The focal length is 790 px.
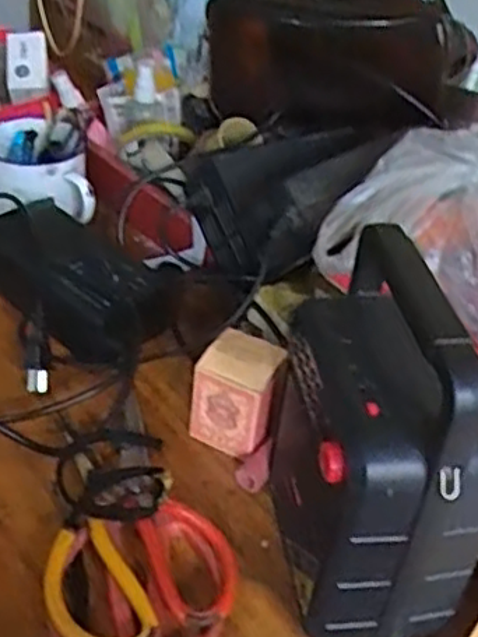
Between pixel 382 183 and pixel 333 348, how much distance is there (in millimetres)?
158

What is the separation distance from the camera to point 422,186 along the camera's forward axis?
20.57 inches

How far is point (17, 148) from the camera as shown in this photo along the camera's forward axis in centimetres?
74.3

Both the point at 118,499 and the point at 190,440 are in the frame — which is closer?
the point at 118,499

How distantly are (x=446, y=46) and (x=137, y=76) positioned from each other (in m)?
0.32

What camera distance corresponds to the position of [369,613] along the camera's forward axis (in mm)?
430

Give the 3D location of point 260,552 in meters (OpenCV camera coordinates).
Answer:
(0.014, 0.151, 0.513)

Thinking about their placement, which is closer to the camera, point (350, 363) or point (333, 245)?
point (350, 363)

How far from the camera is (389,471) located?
365 mm

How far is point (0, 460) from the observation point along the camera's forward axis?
54.4cm

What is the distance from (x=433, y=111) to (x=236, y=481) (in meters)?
0.36

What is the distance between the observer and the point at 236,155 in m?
0.67

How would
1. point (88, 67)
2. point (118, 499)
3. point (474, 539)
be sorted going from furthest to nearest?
1. point (88, 67)
2. point (118, 499)
3. point (474, 539)

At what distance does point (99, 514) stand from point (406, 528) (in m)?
0.20

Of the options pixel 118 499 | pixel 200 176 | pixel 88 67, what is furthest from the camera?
pixel 88 67

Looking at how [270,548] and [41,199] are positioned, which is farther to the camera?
[41,199]

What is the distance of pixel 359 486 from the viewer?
1.202ft

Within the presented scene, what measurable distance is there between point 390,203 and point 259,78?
0.27m

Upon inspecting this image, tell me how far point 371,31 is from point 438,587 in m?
0.46

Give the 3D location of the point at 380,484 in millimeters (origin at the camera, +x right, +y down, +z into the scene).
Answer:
(66, 76, 365)

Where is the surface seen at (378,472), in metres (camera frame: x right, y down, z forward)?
(0.064, 0.071, 0.364)

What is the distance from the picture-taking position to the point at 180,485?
1.804 feet

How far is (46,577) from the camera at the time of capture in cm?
44.7
